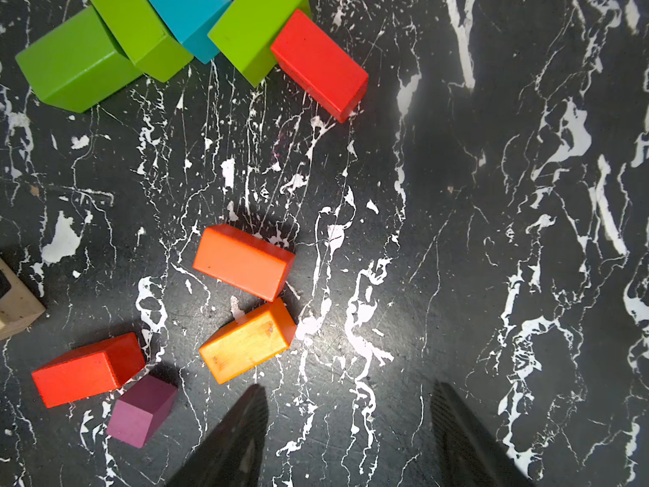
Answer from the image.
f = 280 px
Measured left/right from the fingertips, the green brick @ (77, 67) sits 7in left.
Centering the claw on the purple cube means moving it 6in left and 4in down.
Pointing the fingers straight at the teal triangle calls for a shift of 4in left and 5in up.
The lateral move that lines the hand up with the orange brick @ (257, 336) is 3in left.
